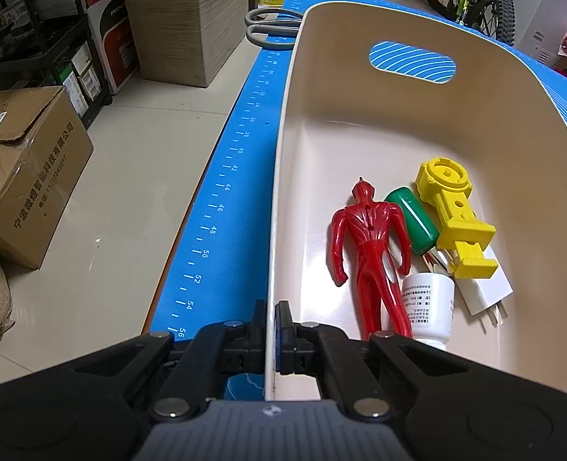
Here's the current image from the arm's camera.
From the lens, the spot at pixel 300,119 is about 28.6 cm away.
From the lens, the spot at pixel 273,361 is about 10.1 cm away.
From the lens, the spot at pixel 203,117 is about 92.7 cm away.
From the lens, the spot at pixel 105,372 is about 6.7 cm away.
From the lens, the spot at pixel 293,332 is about 11.3 cm away.
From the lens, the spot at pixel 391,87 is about 27.8 cm away.
